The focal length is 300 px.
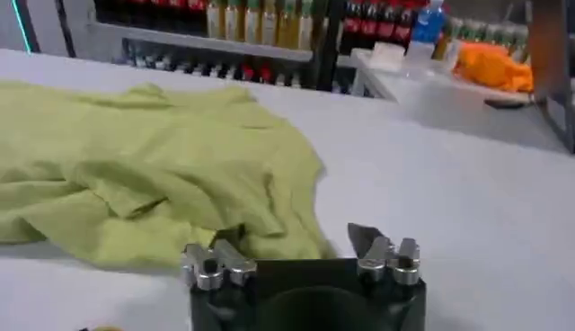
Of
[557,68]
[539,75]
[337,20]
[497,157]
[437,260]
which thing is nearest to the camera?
[437,260]

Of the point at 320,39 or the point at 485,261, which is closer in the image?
the point at 485,261

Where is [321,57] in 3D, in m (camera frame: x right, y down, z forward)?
(0.116, -0.436, 1.137)

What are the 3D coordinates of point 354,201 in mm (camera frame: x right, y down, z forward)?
(62, 30, 290)

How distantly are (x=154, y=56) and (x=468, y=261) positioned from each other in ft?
4.812

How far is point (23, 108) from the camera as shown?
1.185ft

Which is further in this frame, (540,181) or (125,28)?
(125,28)

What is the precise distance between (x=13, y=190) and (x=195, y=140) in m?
0.166

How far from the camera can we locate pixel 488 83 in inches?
32.79

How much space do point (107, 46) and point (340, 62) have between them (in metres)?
1.023

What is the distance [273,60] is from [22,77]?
1068 millimetres

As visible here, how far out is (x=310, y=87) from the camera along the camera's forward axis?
1.253 meters

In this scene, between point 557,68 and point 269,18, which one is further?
point 269,18

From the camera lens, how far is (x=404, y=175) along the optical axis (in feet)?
1.139

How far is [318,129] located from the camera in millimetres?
425

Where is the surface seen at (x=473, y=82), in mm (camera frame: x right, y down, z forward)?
(536, -261, 868)

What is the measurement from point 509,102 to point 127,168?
2.644 ft

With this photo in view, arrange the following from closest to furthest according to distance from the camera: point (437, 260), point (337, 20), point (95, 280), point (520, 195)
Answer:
1. point (95, 280)
2. point (437, 260)
3. point (520, 195)
4. point (337, 20)

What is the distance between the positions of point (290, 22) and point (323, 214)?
1.104m

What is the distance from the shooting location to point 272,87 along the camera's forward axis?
1.834ft

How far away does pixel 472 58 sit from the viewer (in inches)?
33.22

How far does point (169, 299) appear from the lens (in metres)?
0.180

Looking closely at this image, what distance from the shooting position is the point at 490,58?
0.819 meters
